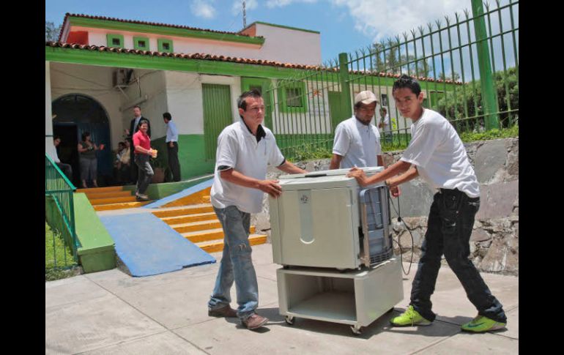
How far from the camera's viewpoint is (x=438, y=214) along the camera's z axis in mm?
3369

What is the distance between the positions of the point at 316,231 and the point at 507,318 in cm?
168

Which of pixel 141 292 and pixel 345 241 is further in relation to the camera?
pixel 141 292

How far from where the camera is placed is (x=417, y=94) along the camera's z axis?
3.36m

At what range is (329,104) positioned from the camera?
770cm

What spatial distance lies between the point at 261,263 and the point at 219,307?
2457 millimetres

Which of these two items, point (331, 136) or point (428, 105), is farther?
point (331, 136)

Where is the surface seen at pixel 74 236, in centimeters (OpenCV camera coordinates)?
(-284, 81, 618)

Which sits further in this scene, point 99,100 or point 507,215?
point 99,100

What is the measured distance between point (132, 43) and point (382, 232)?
1660 centimetres

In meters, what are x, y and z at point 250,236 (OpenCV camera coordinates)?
(-0.56, 1.06, 8.11)

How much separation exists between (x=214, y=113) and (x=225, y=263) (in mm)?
9666

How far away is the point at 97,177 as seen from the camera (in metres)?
14.5

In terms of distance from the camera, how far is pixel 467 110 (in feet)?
18.4

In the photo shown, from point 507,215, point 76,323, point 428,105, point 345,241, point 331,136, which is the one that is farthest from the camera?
point 331,136

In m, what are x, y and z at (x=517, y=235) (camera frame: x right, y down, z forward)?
(2.50, 0.61, 4.80)

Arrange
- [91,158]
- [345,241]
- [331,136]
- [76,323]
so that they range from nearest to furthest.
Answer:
[345,241] < [76,323] < [331,136] < [91,158]

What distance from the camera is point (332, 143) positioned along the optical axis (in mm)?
7691

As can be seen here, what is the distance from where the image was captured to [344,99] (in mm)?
7273

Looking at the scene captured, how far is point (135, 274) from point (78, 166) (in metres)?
9.56

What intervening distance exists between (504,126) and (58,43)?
386 inches

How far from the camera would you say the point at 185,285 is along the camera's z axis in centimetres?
519

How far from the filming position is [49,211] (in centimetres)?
765
